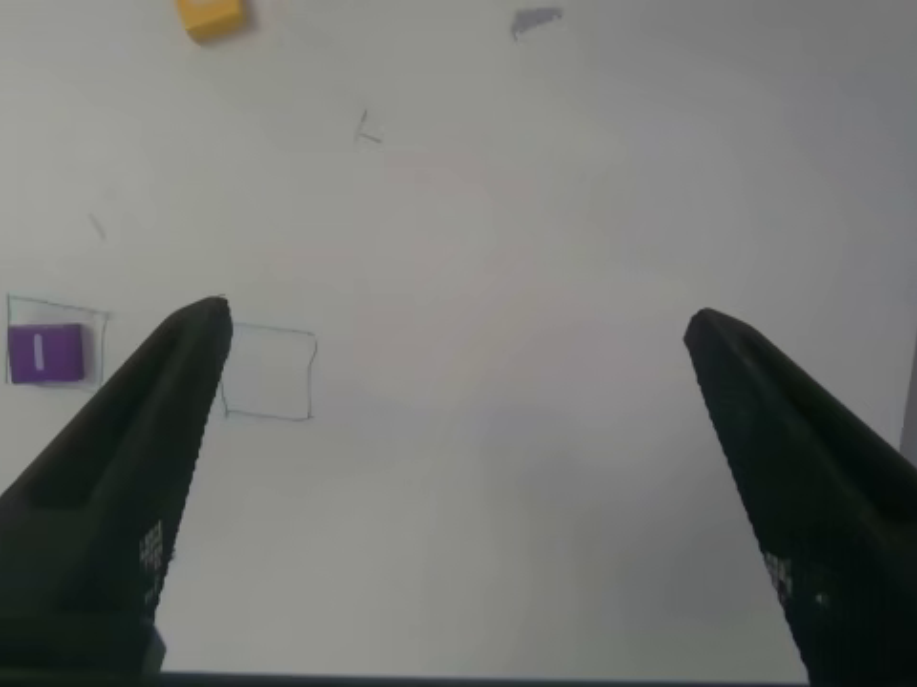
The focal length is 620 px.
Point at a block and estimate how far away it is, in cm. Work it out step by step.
Pixel: (42, 344)
Opposite edges: (8, 353), (83, 353)
Apparent size = 83 - 8 = 75 px
Physical size ≈ 3.5 cm
Depth = focal length · physical size / apparent size = 620 · 3.5 / 75 = 28.9 cm
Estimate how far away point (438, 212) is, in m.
0.33
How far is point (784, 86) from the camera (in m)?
0.34
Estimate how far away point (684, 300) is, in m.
0.34
